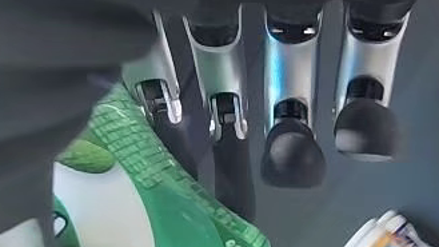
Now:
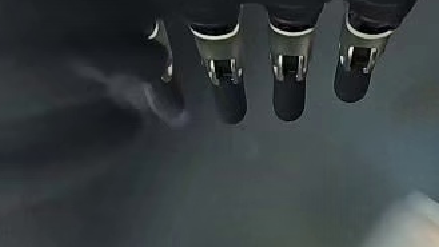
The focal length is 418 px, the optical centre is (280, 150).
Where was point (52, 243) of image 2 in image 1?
on the gripper
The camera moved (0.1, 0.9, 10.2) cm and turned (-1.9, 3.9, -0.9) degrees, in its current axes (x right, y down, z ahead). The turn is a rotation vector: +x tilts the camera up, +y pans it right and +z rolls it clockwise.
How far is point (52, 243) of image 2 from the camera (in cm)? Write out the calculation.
In image 1: it moves with the camera, so can't triangulate
Depth ≈ 6.5 cm
